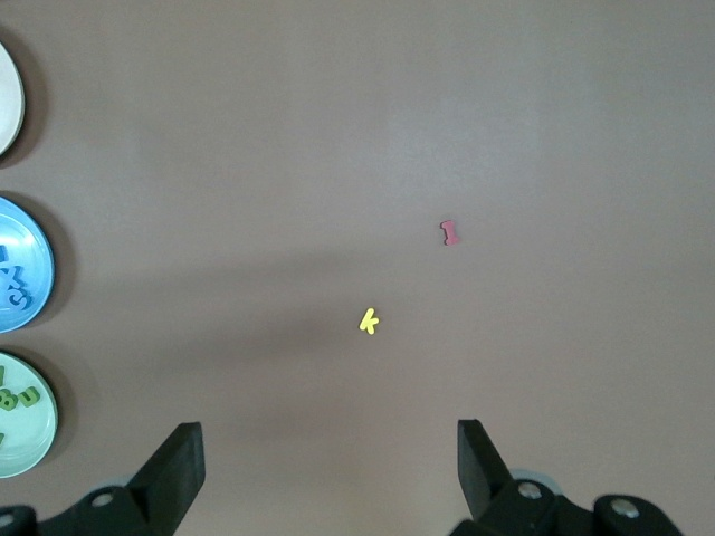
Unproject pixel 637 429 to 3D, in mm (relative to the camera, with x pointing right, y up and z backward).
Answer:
(406, -234, -627)

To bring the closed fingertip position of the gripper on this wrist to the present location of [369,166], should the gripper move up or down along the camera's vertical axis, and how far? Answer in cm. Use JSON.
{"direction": "up", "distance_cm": 19.6}

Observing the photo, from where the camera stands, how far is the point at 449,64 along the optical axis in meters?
0.550

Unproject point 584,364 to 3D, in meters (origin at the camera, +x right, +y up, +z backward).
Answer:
(0.321, -0.135, -0.613)

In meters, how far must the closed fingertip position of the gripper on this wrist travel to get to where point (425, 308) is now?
0.453

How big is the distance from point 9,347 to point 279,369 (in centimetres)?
40.2

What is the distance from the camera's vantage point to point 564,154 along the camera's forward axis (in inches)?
22.27

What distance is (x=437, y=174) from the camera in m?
0.574

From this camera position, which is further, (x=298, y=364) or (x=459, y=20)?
(x=298, y=364)

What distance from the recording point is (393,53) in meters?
0.550

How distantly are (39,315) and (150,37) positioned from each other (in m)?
0.421

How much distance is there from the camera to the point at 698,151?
56.0 centimetres

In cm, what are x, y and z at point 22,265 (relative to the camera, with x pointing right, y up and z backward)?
(-47.4, 0.6, -60.2)

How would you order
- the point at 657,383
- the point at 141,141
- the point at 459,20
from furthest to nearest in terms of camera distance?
the point at 657,383
the point at 141,141
the point at 459,20

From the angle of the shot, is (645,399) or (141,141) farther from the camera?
(645,399)

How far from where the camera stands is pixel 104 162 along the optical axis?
582 mm

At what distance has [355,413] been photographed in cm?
63.4

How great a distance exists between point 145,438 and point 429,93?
64.4cm

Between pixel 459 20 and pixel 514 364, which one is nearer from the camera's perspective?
pixel 459 20

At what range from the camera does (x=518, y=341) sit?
61.0 cm

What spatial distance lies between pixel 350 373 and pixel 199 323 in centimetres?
22.8

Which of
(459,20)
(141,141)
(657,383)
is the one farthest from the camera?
(657,383)

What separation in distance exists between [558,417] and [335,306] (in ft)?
1.190

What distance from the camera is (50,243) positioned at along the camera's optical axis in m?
0.603

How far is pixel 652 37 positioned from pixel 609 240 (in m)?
0.259

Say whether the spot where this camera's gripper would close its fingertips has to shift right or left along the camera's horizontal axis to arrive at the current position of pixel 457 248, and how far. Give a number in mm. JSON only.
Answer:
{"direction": "right", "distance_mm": 144}

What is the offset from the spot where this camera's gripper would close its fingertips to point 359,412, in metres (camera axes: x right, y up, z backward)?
(0.010, -0.150, -0.469)
